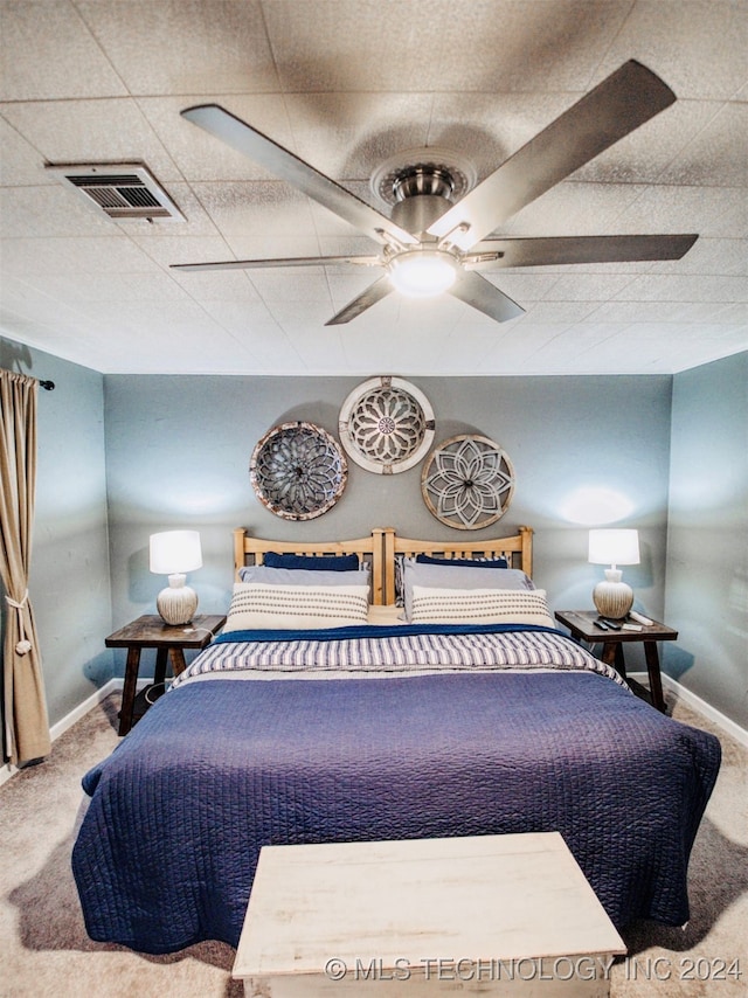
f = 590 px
the round decorative wall medallion at (x=386, y=424) measured width: 0.68 metres
true width of the table lamp at (x=175, y=567): 0.33 metres
physical length of the striped pillow at (x=296, y=607): 0.83 metres
the blue accent pillow at (x=312, y=561) estimated length: 0.66 metres
farther from camera (the white pillow at (x=480, y=607) vs the round decorative wall medallion at (x=386, y=424)): The round decorative wall medallion
farthest of the striped pillow at (x=296, y=607) and the blue accent pillow at (x=312, y=561): The blue accent pillow
